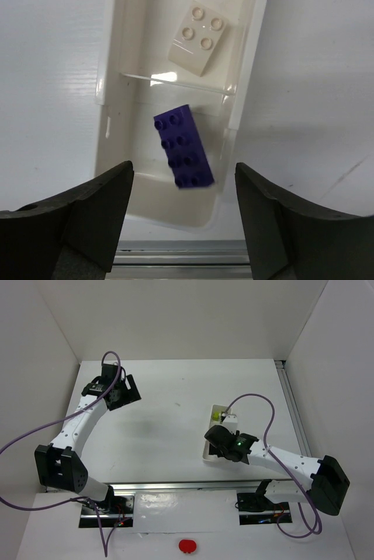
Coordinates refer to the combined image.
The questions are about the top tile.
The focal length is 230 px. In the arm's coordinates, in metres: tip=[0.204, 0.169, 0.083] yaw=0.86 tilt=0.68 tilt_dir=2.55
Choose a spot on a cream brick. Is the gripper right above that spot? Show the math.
Cream brick: pixel (198, 39)
Going straight down, the gripper lands at: (186, 160)
Gap right in the image: about 0.005 m
Gap up in the image: about 0.091 m
Image right, in the arm's axes = (cos(yaw), sin(yaw)) = (cos(0.86), sin(0.86)) = (0.652, 0.758)
Image up, in the arm's axes = (-sin(yaw), cos(yaw)) = (-0.758, 0.652)
Move = gap right * image right + gap up * image up = 0.005 * (0.652, 0.758) + 0.091 * (-0.758, 0.652) = (-0.066, 0.063) m
Target = tip + move = (0.204, 0.169) + (-0.066, 0.063) = (0.138, 0.232) m
Distance to move = sqrt((-0.066)^2 + 0.063^2) = 0.091 m
Lined up (within 0.02 m)? 0.091 >= 0.02, so no
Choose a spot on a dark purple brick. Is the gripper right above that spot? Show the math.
Dark purple brick: pixel (182, 154)
Going straight down, the gripper lands at: (186, 160)
Gap right in the image: about -0.003 m
Gap up in the image: about 0.004 m
Image right, in the arm's axes = (cos(yaw), sin(yaw)) = (cos(0.86), sin(0.86)) = (0.652, 0.758)
Image up, in the arm's axes = (-sin(yaw), cos(yaw)) = (-0.758, 0.652)
Move = gap right * image right + gap up * image up = -0.003 * (0.652, 0.758) + 0.004 * (-0.758, 0.652) = (-0.005, 0.000) m
Target = tip + move = (0.204, 0.169) + (-0.005, 0.000) = (0.199, 0.169) m
Distance to move = sqrt((-0.005)^2 + 0.000^2) = 0.005 m
Lined up (within 0.02 m)? 0.005 < 0.02, so yes
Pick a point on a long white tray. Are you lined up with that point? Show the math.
Long white tray: pixel (111, 124)
Going straight down, the gripper lands at: (186, 160)
Gap right in the image: about -0.061 m
Gap up in the image: about 0.023 m
Image right, in the arm's axes = (cos(yaw), sin(yaw)) = (cos(0.86), sin(0.86)) = (0.652, 0.758)
Image up, in the arm's axes = (-sin(yaw), cos(yaw)) = (-0.758, 0.652)
Move = gap right * image right + gap up * image up = -0.061 * (0.652, 0.758) + 0.023 * (-0.758, 0.652) = (-0.057, -0.031) m
Target = tip + move = (0.204, 0.169) + (-0.057, -0.031) = (0.147, 0.138) m
Distance to move = sqrt((-0.057)^2 + (-0.031)^2) = 0.065 m
Lined up (within 0.02 m)? 0.065 >= 0.02, so no
